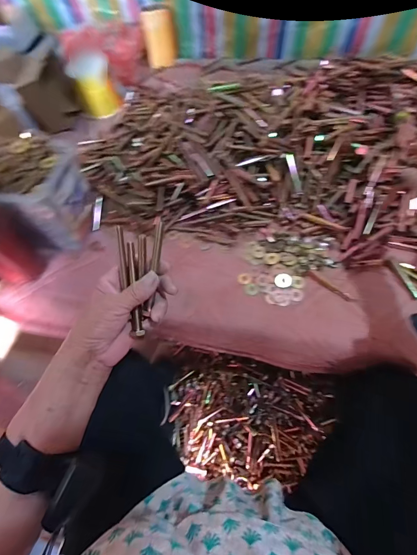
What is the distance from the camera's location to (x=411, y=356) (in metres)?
0.419

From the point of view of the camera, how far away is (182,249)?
55.3 centimetres

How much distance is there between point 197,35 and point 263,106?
20.56 inches

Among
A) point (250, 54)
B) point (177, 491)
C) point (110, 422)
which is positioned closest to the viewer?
point (177, 491)

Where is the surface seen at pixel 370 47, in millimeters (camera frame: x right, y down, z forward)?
(474, -673, 794)

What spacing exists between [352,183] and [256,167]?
190mm

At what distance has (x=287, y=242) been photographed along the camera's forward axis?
0.524m

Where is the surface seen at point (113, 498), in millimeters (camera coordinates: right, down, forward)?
(-147, 344, 430)

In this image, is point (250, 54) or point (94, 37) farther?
point (250, 54)

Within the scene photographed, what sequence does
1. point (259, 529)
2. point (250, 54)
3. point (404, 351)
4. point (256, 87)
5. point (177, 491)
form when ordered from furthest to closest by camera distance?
point (250, 54), point (256, 87), point (404, 351), point (177, 491), point (259, 529)

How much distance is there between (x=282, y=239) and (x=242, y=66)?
2.233 feet

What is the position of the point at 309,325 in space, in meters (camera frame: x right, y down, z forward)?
(0.169, 0.080, 0.459)

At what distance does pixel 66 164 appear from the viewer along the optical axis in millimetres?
480

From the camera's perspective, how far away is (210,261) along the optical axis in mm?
534

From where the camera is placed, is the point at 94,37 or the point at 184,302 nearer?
the point at 184,302

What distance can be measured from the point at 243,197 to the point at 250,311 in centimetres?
22.7

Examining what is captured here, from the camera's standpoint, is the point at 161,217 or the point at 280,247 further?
the point at 161,217

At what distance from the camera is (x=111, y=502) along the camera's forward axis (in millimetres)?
426

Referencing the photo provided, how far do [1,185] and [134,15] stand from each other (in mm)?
745

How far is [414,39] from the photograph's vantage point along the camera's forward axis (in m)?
0.753

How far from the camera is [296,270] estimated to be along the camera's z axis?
0.509 metres

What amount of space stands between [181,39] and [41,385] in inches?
41.61

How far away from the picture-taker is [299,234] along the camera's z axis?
53.4 centimetres
